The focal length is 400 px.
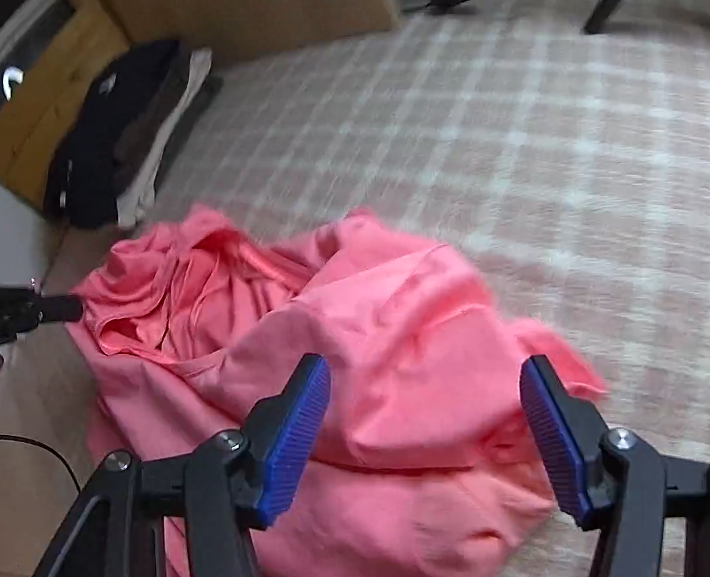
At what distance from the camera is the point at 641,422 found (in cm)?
13.4

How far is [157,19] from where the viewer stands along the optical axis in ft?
1.597

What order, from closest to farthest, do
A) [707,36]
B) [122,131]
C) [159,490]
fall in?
[159,490]
[707,36]
[122,131]

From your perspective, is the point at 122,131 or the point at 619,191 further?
the point at 122,131

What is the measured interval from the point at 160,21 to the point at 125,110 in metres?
0.228

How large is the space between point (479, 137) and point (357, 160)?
9.2 centimetres

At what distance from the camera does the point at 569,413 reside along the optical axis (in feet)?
0.261

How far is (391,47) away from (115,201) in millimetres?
352

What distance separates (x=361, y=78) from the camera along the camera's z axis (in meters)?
0.333

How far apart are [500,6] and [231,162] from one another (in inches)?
11.99

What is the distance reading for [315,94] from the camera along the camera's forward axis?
1.178ft

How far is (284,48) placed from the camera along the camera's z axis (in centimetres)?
43.7

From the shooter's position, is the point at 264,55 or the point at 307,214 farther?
the point at 264,55

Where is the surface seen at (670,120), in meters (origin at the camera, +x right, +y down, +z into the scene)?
(0.186, -0.100, 0.171)

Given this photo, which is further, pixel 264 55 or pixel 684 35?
pixel 264 55

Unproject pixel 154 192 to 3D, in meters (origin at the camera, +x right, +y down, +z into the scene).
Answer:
(-0.254, -0.112, 0.447)

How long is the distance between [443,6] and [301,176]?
0.225 metres

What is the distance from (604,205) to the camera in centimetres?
17.8

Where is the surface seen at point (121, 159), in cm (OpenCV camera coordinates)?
(-28.3, -14.2, 40.2)

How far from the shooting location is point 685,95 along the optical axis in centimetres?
17.0

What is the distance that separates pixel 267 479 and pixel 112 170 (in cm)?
45.7

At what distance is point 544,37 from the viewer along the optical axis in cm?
24.9

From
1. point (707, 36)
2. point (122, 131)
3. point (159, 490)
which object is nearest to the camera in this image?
point (159, 490)
